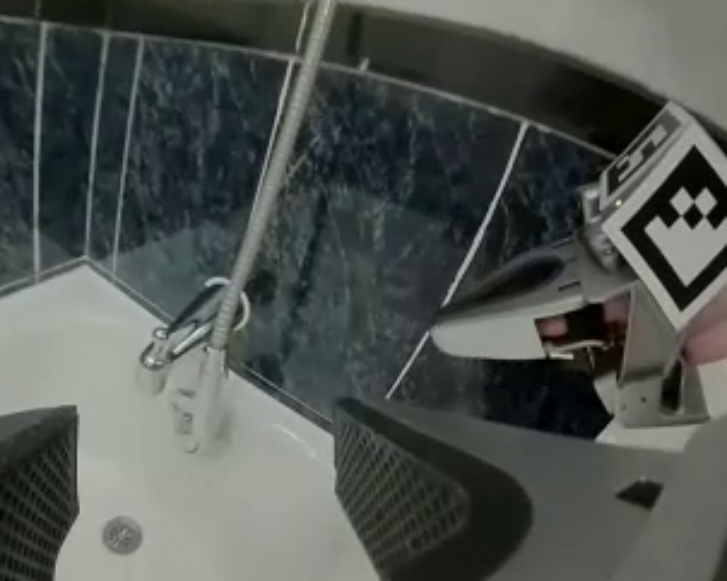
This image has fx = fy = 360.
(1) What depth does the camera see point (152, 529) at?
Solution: Approximately 34.8 centimeters.
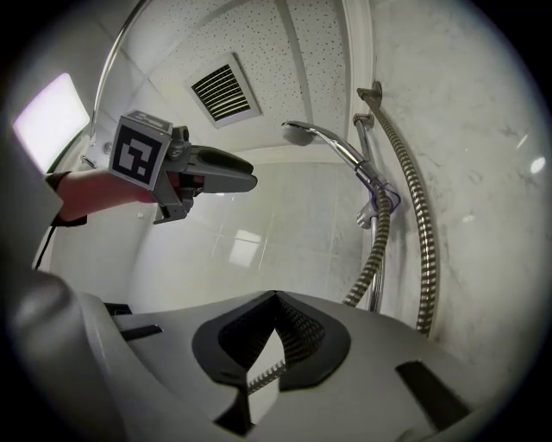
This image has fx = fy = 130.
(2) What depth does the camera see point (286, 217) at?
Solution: Approximately 48.8 centimeters.
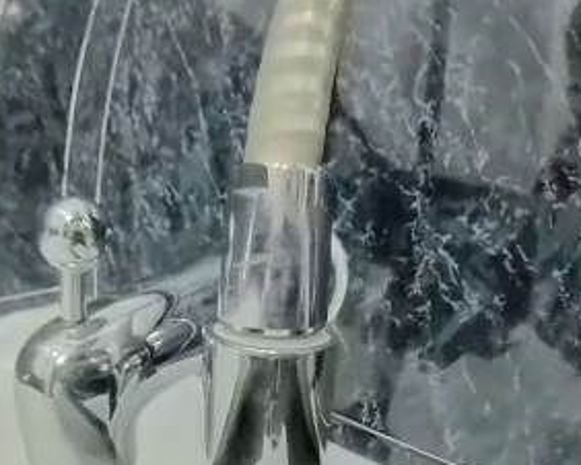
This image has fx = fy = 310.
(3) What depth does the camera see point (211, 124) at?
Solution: Approximately 23.0 centimeters.
